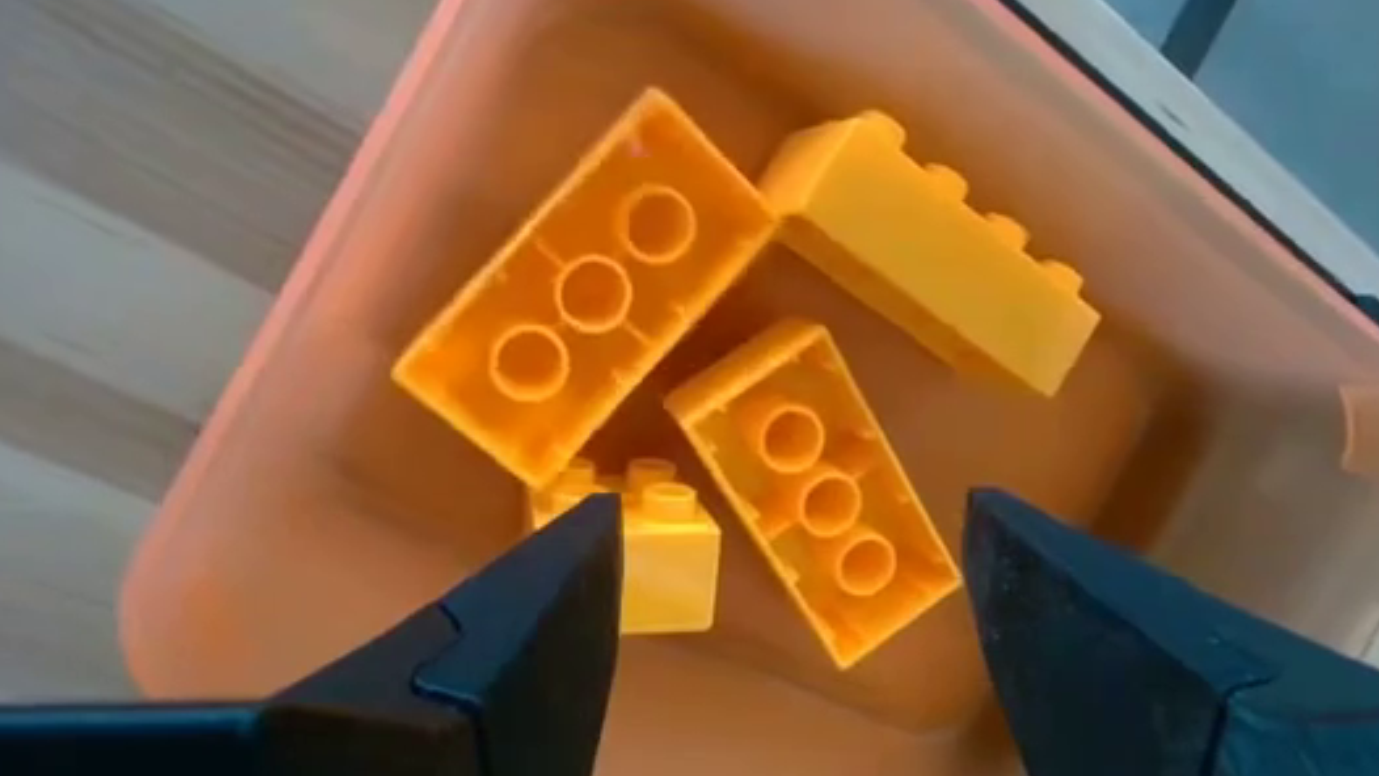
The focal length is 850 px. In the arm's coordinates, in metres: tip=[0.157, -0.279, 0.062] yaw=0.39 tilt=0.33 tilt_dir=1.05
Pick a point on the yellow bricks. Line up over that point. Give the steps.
Yellow bricks: at (588, 323)
Going straight down, the gripper lands at: (714, 441)
Gap right in the picture ≈ -0.022 m
Gap up in the picture ≈ 0.022 m
Picture right, in the arm's axes = (cos(yaw), sin(yaw)) = (cos(0.39), sin(0.39)) = (0.925, 0.380)
Picture up, in the arm's axes = (-sin(yaw), cos(yaw)) = (-0.380, 0.925)
Move = gap right * picture right + gap up * picture up = -0.022 * (0.925, 0.380) + 0.022 * (-0.380, 0.925) = (-0.029, 0.012) m
Goal = tip + move = (0.157, -0.279) + (-0.029, 0.012) = (0.128, -0.267) m
Distance to move = sqrt((-0.029)^2 + 0.012^2) = 0.031 m
Lined up before the move (within 0.02 m)? 0.031 >= 0.02, so no
